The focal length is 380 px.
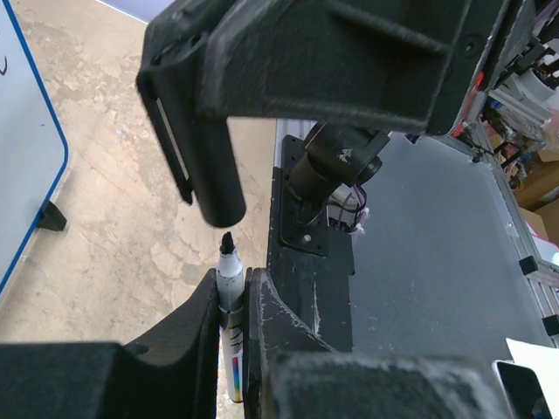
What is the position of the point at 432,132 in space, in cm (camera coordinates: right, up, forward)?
(4.6, 2.4, 11.6)

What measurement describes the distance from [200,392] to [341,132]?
0.391 metres

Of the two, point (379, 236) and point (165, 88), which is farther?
point (379, 236)

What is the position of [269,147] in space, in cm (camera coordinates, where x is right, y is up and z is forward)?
(-1.6, 9.4, 56.6)

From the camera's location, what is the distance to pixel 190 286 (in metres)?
0.381

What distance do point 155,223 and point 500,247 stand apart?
63.6 cm

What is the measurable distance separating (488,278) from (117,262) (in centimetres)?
58.5

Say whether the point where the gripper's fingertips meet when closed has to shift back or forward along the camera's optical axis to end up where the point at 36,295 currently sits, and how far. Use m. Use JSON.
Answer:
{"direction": "forward", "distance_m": 0.161}

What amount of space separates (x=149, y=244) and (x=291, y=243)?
170mm

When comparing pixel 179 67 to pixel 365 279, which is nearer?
pixel 179 67

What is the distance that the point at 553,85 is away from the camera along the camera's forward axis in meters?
1.220

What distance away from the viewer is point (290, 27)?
0.072 m

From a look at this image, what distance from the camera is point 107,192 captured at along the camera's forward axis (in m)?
0.394

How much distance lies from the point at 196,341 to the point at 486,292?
65.0 cm

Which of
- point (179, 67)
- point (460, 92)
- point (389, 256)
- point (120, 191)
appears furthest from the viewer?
point (389, 256)

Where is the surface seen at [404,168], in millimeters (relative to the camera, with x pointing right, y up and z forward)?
(231, 75, 706)

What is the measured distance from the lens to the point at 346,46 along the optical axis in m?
0.088

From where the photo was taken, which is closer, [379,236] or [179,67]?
[179,67]

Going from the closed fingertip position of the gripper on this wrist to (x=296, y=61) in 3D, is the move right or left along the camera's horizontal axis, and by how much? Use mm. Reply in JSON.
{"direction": "right", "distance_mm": 19}

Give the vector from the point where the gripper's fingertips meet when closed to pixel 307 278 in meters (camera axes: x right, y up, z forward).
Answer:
(0.048, -0.058, 0.306)

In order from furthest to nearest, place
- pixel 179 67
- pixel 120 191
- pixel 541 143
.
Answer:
pixel 541 143 > pixel 120 191 > pixel 179 67

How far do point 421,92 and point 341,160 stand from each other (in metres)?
0.320

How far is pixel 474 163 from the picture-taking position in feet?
2.842

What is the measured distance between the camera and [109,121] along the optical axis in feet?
1.466

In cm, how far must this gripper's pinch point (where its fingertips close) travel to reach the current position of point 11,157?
23.9

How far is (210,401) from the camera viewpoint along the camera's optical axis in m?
0.073

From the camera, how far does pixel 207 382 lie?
0.228 feet
